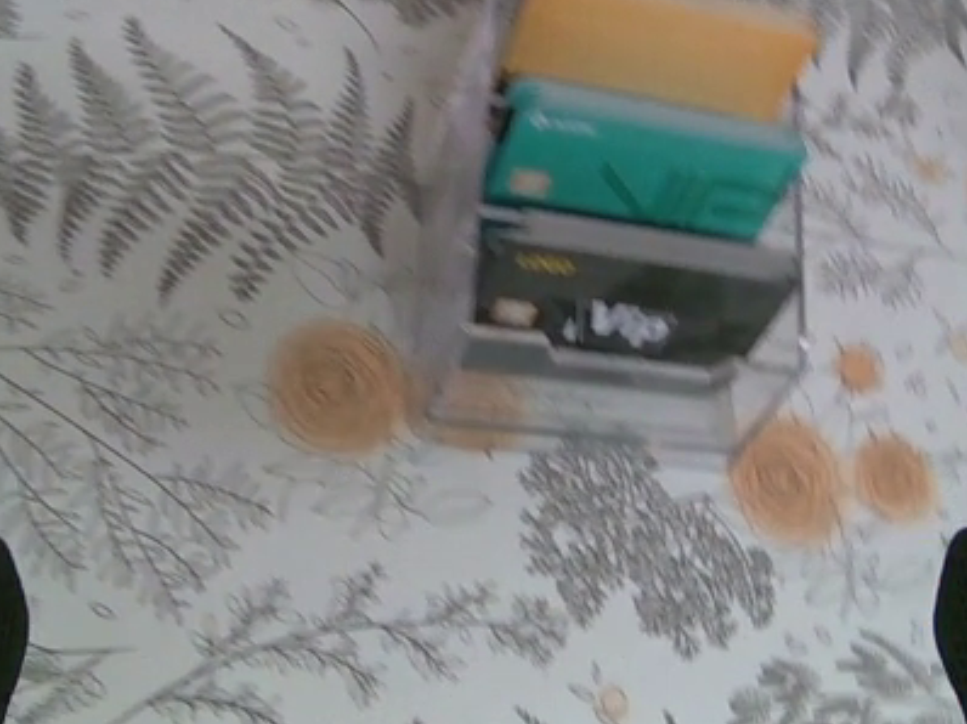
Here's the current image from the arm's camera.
Laying a cloth over one half of the frame, left or right, which half leaves the teal card at <647, 159> covered? right
To crop the teal card at <647, 159> out of the photo while keeping the yellow card at <662, 42>, which edge should you trim from: top or bottom? bottom
Turn the image a quarter turn counterclockwise. Which of the yellow card at <662, 42> or the dark card at <632, 309> would then be further left? the yellow card
To line up the gripper with the teal card at <647, 159>, which way, left or right, should the teal card at <647, 159> be moved in the camera's view? left
